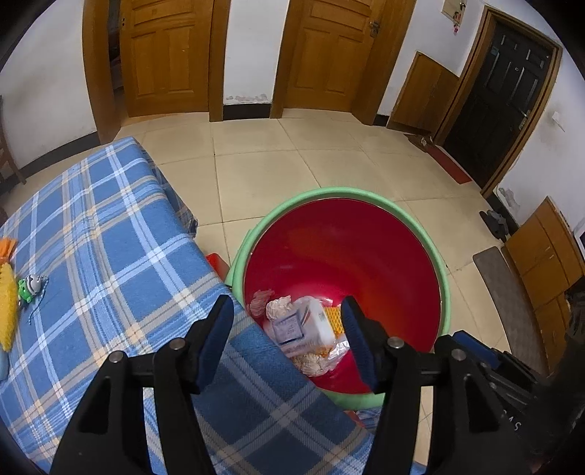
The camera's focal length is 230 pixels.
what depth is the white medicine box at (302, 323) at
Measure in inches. about 14.7 in
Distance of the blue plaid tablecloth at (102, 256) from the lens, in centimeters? about 14.8 cm
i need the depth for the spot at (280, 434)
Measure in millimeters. about 101 mm
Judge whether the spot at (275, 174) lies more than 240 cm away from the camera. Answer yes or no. no
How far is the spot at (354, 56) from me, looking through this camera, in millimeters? about 1398 mm
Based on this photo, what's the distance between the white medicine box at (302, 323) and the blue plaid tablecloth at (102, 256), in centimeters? about 32.0 cm
